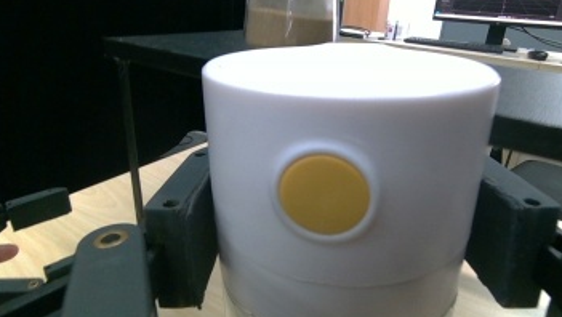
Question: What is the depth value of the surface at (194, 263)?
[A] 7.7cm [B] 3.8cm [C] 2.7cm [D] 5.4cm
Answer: [A] 7.7cm

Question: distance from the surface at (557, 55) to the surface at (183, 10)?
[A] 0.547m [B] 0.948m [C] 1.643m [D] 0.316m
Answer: [C] 1.643m

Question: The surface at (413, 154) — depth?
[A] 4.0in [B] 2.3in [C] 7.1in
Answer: [B] 2.3in

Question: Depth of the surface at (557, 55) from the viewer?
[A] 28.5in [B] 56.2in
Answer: [B] 56.2in

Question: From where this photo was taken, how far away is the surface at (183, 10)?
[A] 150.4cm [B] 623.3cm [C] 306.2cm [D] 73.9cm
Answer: [A] 150.4cm

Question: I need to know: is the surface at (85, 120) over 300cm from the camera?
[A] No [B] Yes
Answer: [A] No

